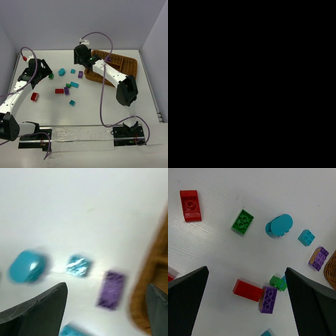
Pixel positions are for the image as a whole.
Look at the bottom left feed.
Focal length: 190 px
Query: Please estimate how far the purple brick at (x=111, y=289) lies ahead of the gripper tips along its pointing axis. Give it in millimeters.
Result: 86 millimeters
